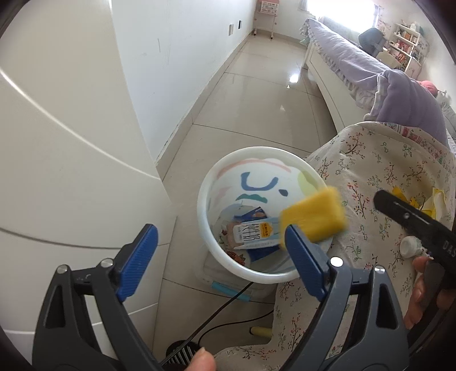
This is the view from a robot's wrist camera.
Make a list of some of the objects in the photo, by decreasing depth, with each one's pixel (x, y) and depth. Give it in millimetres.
1. white bed: [344, 111]; 634 mm
2. white trash bin: [273, 180]; 304 mm
3. yellow sponge: [320, 215]; 180 mm

